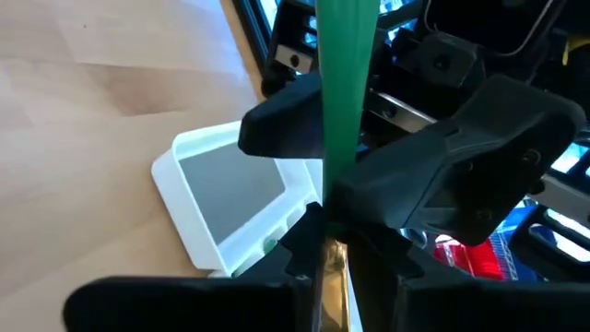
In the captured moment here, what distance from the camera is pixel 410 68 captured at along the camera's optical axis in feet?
0.46

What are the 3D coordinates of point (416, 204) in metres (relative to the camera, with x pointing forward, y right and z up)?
(0.090, 0.036, -0.011)

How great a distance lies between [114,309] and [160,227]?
248 millimetres

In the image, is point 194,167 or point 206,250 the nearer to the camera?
point 206,250

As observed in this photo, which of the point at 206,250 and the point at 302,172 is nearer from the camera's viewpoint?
the point at 206,250

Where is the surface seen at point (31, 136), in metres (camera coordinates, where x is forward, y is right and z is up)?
(0.195, -0.176, 0.021)

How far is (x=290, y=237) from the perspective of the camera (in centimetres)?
7.9

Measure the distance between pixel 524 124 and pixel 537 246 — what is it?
6.1 centimetres

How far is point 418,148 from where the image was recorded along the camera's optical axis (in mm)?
85

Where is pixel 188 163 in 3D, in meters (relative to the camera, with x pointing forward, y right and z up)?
(0.309, -0.113, 0.006)

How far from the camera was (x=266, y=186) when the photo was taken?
426 millimetres

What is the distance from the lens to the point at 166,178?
0.24m

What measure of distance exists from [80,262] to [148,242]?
2.08 inches

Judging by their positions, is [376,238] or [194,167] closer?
[376,238]

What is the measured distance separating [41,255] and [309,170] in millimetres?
338

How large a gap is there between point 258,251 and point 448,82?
235 millimetres

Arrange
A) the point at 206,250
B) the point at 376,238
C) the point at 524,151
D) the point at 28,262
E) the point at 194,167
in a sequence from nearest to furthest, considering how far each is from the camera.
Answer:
1. the point at 376,238
2. the point at 524,151
3. the point at 28,262
4. the point at 206,250
5. the point at 194,167

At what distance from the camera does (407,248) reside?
7.0 cm

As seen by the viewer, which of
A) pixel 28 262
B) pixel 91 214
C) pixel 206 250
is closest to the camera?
pixel 28 262

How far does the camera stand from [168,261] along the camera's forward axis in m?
0.26

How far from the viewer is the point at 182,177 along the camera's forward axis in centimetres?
23.1

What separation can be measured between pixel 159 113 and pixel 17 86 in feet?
0.37

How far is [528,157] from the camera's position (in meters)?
0.10
